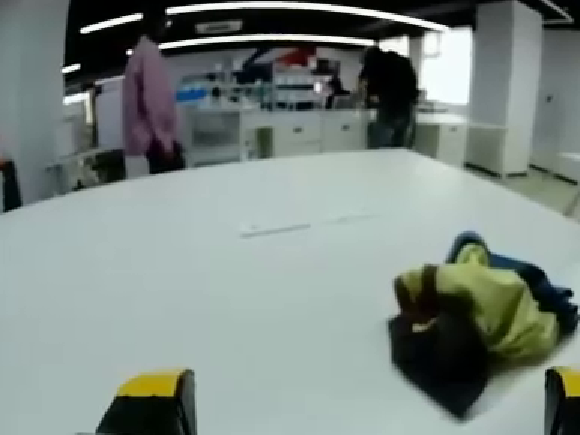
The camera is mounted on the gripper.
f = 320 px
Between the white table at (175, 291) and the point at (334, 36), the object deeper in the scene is the point at (334, 36).
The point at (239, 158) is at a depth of 2.43 meters.
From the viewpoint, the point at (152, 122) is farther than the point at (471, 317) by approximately 1.34 meters.
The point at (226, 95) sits 5.77 meters from the camera.
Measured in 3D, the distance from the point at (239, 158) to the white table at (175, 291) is 2.10 meters.
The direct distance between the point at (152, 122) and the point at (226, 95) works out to 4.59 meters.
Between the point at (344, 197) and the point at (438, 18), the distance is 5.79 meters.
